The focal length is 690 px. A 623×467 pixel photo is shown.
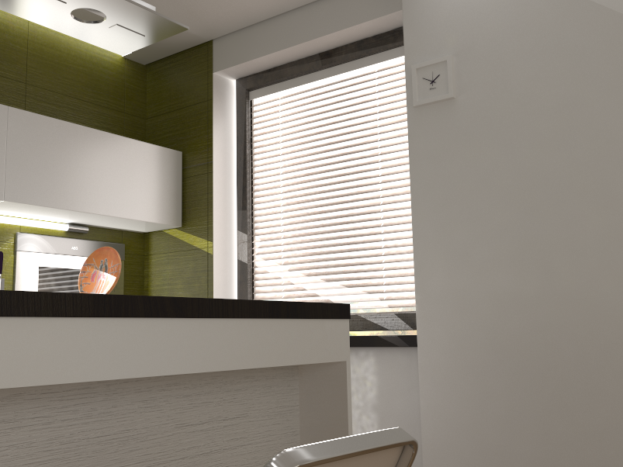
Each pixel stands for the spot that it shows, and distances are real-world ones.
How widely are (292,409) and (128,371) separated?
0.93 metres

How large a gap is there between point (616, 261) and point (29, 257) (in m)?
2.65

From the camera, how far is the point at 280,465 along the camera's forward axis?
3.50ft

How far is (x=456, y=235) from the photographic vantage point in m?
2.75

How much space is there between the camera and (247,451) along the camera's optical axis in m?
2.21

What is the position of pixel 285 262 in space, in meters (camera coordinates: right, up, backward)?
(-0.14, -0.15, -3.64)

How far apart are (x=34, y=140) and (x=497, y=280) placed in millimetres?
2124

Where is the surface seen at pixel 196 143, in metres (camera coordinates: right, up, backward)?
(-0.64, 0.50, -3.84)

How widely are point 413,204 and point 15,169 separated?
176 centimetres

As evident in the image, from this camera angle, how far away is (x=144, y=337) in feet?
5.44

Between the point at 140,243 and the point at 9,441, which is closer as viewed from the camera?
the point at 9,441

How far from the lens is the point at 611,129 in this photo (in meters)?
2.44

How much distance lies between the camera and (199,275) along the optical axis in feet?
12.2

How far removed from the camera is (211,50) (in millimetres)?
3844

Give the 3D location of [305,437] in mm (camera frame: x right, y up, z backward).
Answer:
(-22, -715, -2422)

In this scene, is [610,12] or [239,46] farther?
[239,46]

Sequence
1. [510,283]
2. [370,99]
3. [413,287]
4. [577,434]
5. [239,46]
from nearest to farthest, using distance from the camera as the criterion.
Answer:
[577,434]
[510,283]
[413,287]
[370,99]
[239,46]

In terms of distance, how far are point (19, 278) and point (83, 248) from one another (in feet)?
1.32

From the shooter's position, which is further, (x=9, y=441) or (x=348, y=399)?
(x=348, y=399)

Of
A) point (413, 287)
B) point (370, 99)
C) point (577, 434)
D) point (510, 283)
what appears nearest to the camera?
point (577, 434)

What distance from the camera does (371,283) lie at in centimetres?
331

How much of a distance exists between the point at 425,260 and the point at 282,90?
1.42m

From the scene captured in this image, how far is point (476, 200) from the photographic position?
2.71 m
